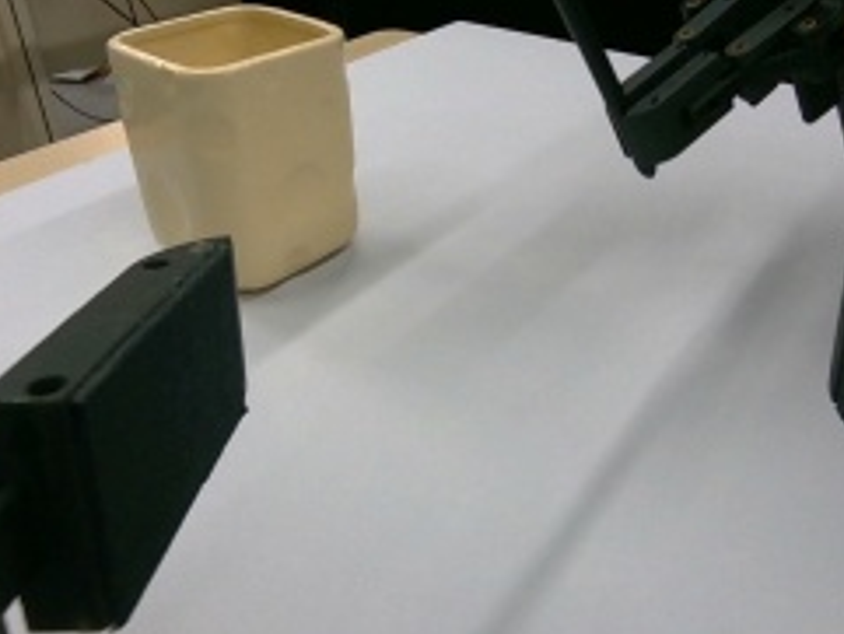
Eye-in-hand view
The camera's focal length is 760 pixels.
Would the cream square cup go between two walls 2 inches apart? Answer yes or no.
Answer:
No
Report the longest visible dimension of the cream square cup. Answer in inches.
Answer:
Approx. 5.5 inches
